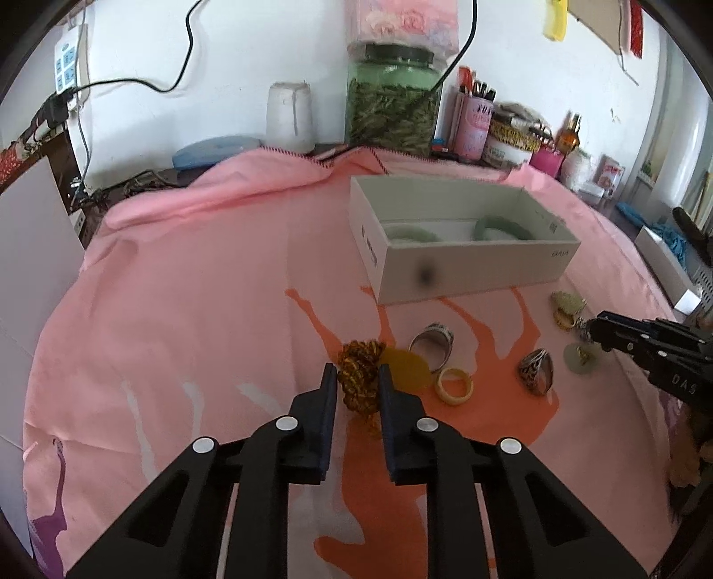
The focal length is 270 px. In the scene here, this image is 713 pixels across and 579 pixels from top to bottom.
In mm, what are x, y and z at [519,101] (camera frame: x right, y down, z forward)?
(323, -403, 362)

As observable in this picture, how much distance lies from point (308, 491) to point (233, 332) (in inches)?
3.95

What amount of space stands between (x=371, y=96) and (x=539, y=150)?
0.355 m

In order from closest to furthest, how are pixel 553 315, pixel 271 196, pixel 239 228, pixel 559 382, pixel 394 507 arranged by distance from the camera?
pixel 394 507
pixel 559 382
pixel 553 315
pixel 239 228
pixel 271 196

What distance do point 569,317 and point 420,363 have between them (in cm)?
15.2

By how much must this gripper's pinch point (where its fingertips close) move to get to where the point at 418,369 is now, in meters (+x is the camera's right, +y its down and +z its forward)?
(0.031, -0.001, 0.002)

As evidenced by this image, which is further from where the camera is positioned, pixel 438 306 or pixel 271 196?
pixel 271 196

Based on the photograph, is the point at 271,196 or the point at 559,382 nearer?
the point at 559,382

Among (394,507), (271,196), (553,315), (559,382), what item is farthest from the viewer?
(271,196)

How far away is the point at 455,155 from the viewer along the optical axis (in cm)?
40.5

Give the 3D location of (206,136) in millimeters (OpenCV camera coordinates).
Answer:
(-253, -279, 344)

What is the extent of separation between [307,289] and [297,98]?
0.295 m

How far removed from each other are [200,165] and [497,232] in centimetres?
42.6

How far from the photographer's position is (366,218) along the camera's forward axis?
0.175m

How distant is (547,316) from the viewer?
18.0cm

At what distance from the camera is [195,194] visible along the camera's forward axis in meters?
0.224

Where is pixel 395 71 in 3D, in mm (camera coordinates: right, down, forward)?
(45, -271, 234)

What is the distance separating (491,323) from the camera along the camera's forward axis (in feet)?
0.566

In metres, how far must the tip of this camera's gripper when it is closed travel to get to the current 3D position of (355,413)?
0.020

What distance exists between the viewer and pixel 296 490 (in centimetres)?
10.0

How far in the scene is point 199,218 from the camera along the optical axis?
232mm

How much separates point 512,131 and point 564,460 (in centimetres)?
46.8

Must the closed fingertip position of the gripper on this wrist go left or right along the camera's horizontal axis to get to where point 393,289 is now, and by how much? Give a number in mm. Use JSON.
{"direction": "right", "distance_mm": 22}

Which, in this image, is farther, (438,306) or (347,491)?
(438,306)

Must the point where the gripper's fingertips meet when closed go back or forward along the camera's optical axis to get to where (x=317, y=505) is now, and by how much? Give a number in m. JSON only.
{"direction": "back", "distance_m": 0.035}

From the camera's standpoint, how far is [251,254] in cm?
20.0

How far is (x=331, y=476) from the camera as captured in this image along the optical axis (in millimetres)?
106
